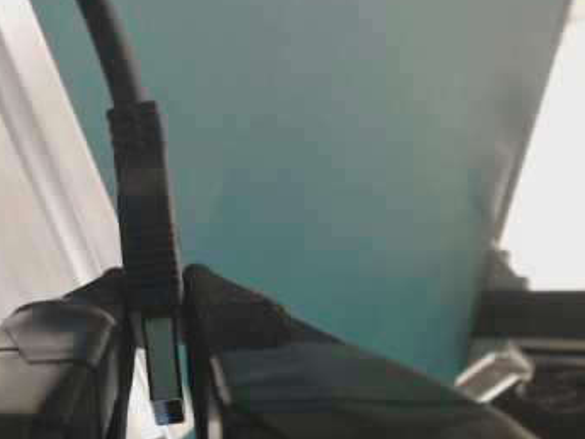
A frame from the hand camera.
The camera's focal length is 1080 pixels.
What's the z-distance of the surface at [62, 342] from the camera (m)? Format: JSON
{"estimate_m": 0.108}

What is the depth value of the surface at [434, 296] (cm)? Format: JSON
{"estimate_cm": 38.5}

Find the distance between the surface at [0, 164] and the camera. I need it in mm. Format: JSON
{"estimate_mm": 218}

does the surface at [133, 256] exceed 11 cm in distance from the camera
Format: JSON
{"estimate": true}

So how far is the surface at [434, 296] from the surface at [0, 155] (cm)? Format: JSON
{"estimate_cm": 20.4}

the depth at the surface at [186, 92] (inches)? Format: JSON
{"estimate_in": 11.6}

